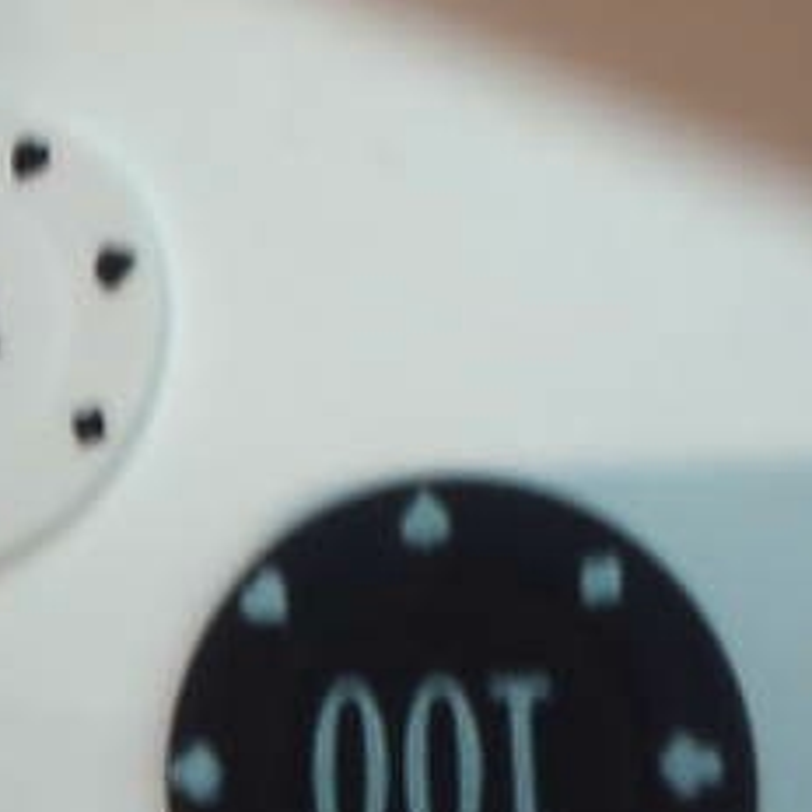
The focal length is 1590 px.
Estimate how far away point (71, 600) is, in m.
0.116
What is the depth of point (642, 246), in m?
0.112
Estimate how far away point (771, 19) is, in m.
0.114
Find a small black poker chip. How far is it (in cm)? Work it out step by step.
Location: (467, 789)
Edge pixels: (169, 789), (754, 789)
Size in pixels = 754 - 169 = 585 px
Real size ≈ 3.8 cm
Depth = focal length × real size / size in pixels = 1590 × 3.8 / 585 = 10.3 cm
